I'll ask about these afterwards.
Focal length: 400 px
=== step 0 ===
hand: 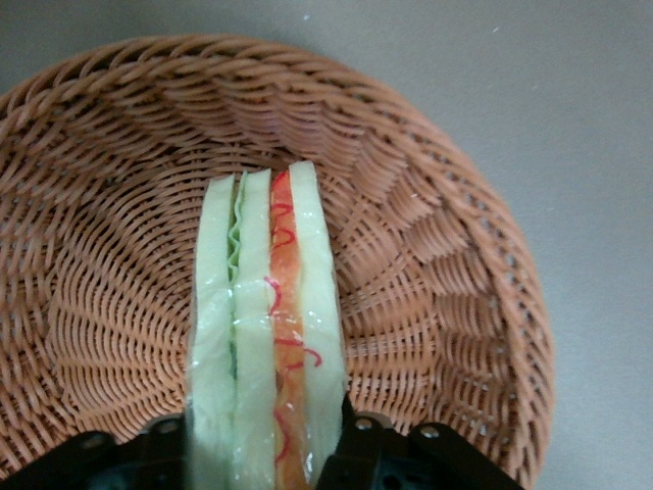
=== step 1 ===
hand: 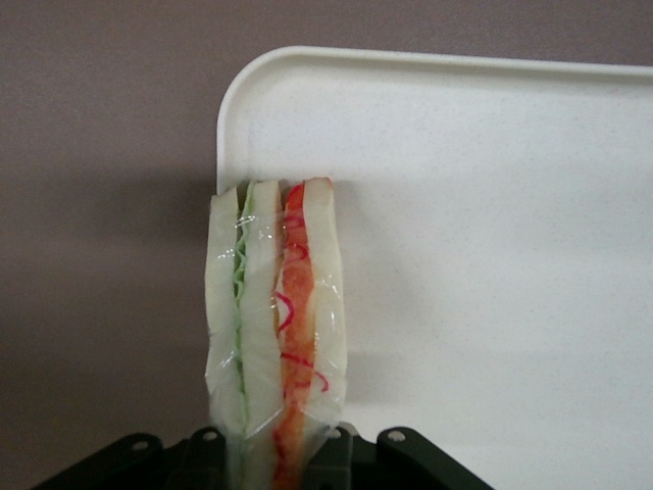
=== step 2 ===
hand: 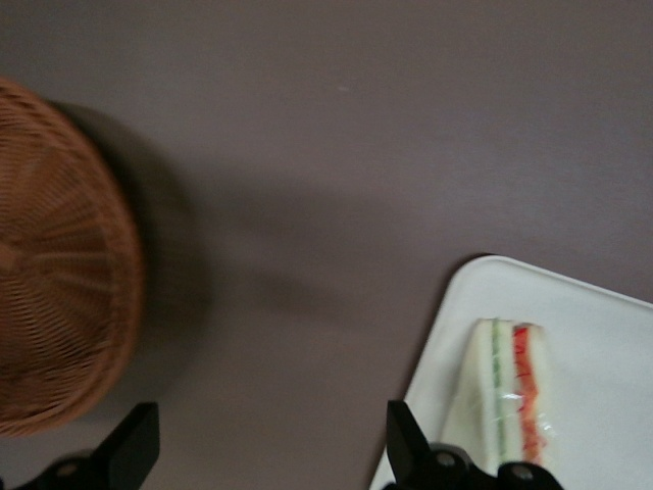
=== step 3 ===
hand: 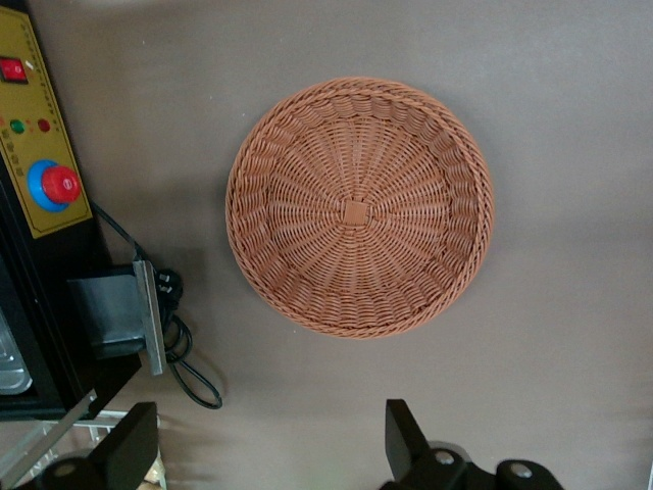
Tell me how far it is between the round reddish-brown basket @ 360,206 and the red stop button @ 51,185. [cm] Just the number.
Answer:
34.3
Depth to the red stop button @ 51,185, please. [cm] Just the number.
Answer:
42.8
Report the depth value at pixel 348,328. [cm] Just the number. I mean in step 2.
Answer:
33.4
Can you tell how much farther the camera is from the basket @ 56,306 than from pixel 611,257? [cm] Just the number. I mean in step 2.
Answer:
5.0
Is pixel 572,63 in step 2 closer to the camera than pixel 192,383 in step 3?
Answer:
yes
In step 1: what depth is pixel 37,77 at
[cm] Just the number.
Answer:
17.7
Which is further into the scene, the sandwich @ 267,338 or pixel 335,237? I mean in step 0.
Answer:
pixel 335,237
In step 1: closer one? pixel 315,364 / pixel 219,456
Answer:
pixel 219,456
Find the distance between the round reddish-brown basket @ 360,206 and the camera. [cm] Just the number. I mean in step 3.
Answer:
47.0
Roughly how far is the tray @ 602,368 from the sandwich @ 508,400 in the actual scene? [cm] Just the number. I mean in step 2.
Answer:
8.4
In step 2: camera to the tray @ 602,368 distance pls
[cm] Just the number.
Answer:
30.9
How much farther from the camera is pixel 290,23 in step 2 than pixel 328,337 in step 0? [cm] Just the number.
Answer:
17.0
